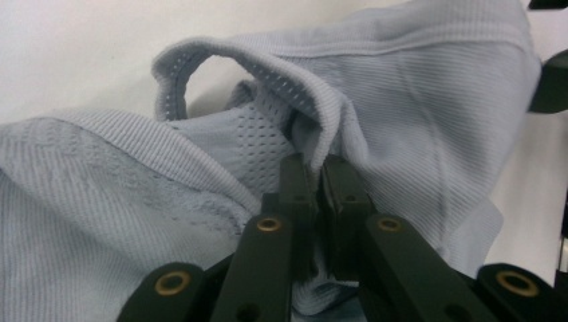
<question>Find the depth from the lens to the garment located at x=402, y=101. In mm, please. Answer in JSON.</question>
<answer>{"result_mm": 95}</answer>
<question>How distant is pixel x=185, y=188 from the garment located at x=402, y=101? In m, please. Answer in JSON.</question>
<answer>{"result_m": 0.078}</answer>
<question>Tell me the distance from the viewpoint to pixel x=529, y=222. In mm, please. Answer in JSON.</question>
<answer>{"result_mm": 210}</answer>
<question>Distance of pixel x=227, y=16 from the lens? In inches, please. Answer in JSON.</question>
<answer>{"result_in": 7.2}</answer>
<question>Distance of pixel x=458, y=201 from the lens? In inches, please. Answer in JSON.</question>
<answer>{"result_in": 3.4}</answer>
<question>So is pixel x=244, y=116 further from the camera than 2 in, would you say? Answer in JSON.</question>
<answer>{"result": true}</answer>
